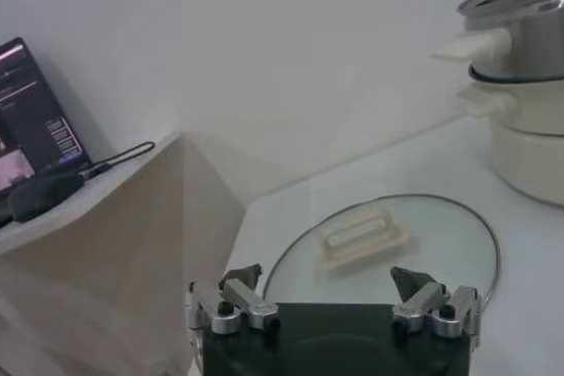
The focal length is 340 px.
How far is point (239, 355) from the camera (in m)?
0.129
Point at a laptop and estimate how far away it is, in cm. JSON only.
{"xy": [34, 146], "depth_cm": 63.8}
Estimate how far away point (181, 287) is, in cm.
81.8
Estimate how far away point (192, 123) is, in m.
0.661
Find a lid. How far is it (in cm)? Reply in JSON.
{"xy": [420, 233], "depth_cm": 41.8}
